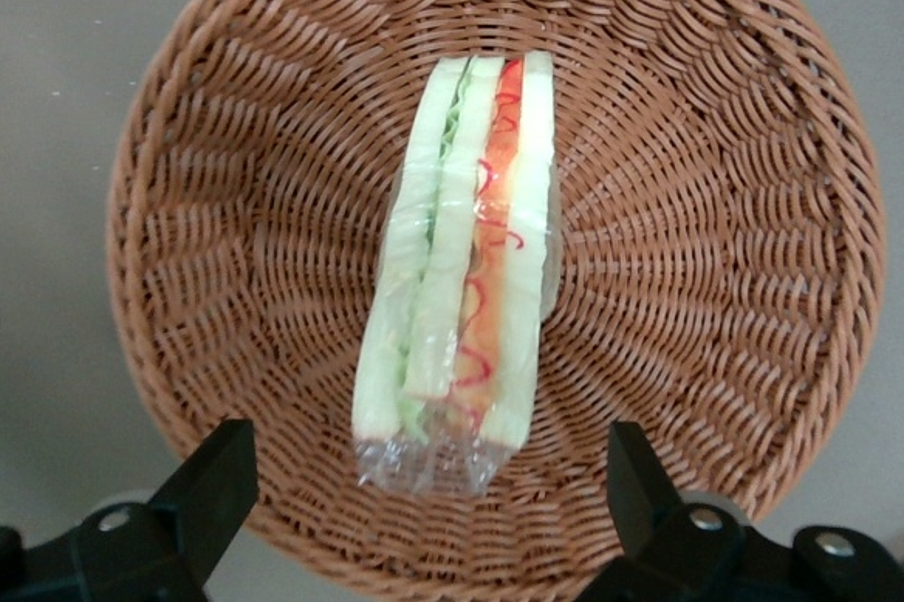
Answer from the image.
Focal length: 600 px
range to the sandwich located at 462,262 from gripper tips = 4.8 cm
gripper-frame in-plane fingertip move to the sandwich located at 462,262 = 0.7 cm to the right; 4.2 cm up
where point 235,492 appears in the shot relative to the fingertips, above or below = below
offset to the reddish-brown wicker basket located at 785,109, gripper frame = 12.3 cm to the right; 8.9 cm up; 6.9 cm forward
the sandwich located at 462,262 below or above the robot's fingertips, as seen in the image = above
